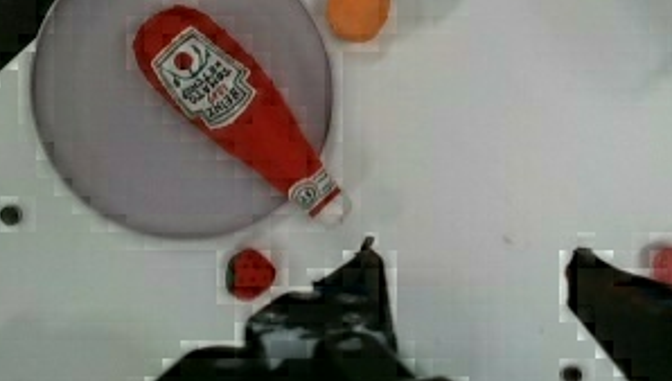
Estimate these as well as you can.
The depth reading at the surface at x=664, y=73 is 60.0 cm.
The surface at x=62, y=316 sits 59.5 cm from the camera.
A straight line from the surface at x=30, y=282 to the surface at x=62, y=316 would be 3.9 cm long.
